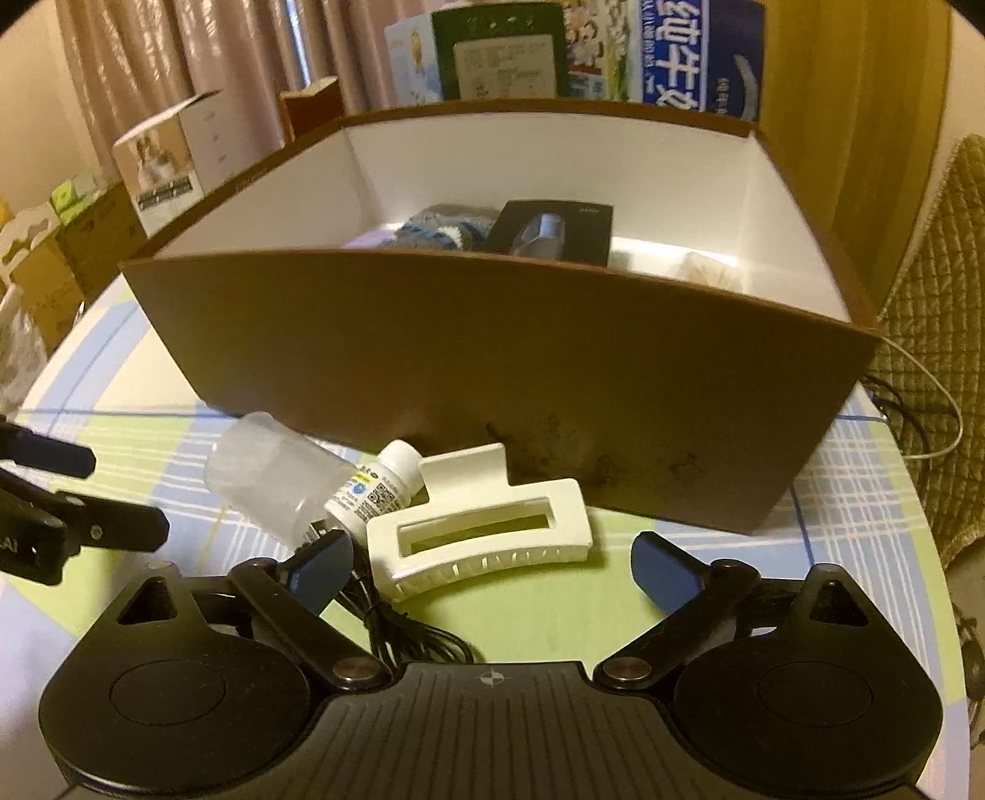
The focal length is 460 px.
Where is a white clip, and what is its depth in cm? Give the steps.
Pixel: (473, 501)
Edge pixels: (368, 538), (580, 492)
Size in the image = √((580 − 368)² + (538 − 492)²) = 217 px
Physical size ≈ 8.6 cm
Depth = focal length × physical size ÷ size in the image = 460 × 8.6 ÷ 217 = 18.2 cm
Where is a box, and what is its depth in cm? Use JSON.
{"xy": [685, 401], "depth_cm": 13.5}
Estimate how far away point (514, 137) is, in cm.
30.1
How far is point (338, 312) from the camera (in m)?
0.16
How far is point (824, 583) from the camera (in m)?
0.07
